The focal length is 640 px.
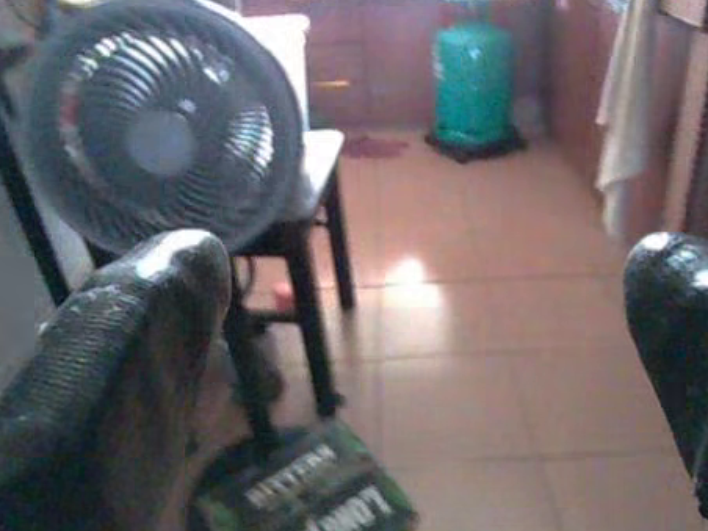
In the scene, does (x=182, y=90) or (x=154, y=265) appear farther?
(x=182, y=90)

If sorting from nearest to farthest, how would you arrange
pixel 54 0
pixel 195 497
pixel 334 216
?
1. pixel 54 0
2. pixel 195 497
3. pixel 334 216

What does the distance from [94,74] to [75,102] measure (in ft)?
0.10

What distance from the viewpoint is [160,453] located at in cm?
7.6

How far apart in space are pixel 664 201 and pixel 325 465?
87.9 cm

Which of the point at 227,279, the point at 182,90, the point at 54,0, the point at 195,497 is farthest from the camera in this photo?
the point at 195,497

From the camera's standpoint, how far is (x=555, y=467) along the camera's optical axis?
1.03 metres

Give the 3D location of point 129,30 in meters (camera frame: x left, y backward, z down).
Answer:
(0.197, -0.560, -0.206)

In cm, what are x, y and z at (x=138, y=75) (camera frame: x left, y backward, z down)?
(19.4, -57.7, -17.1)

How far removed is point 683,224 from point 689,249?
1.27m

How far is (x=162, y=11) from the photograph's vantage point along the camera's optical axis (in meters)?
0.55

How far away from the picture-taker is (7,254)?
96.2cm

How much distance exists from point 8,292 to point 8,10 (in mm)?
397

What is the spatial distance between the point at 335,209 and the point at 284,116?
2.339 ft

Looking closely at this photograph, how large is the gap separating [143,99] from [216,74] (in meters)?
0.07

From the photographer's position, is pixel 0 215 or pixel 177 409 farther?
pixel 0 215

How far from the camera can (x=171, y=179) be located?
60.6 cm

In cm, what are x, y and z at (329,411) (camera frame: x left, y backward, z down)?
(4.3, -116.5, 26.1)

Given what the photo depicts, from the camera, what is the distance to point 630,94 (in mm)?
1263

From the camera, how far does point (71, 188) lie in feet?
2.00

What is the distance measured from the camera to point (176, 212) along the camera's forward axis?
622 mm

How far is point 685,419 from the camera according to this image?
81 millimetres

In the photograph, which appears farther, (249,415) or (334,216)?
(334,216)
